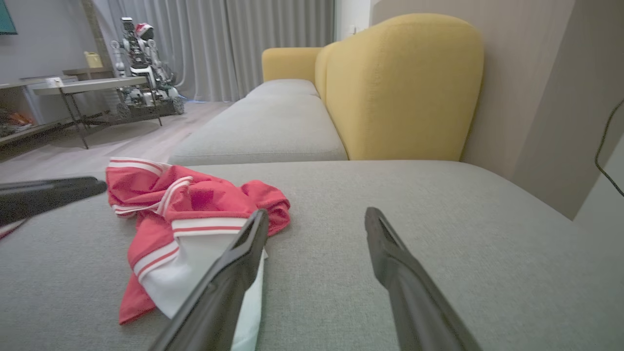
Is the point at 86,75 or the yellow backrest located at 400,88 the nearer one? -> It's the yellow backrest located at 400,88.
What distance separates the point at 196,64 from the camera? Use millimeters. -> About 3276 millimeters from the camera.
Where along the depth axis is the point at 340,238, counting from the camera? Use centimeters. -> Somewhere near 29.8 centimeters.
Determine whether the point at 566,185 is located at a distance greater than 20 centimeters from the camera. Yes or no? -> yes
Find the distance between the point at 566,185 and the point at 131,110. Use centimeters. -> It comes to 315.6 centimeters.
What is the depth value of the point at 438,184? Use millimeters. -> Estimated at 426 millimeters.
